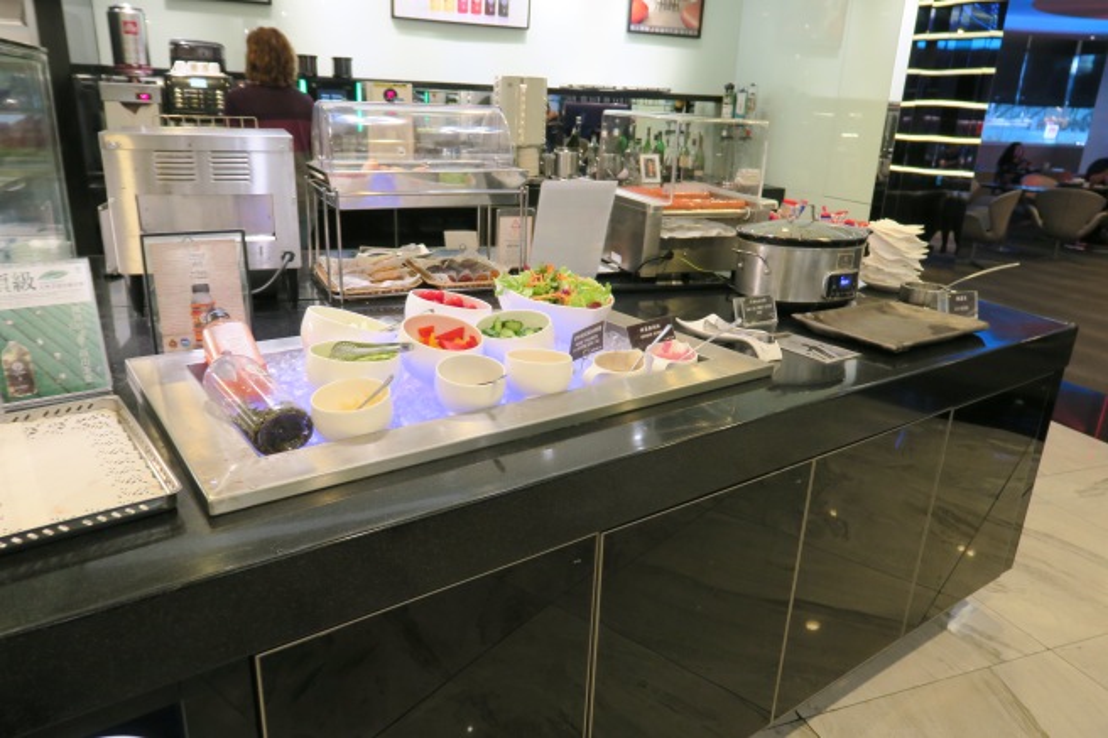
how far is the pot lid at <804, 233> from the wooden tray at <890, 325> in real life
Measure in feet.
1 ft
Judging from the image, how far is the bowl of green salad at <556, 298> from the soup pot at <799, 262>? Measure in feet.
2 ft
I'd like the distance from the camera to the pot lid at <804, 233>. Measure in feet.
8 ft
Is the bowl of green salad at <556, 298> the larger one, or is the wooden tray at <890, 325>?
The wooden tray
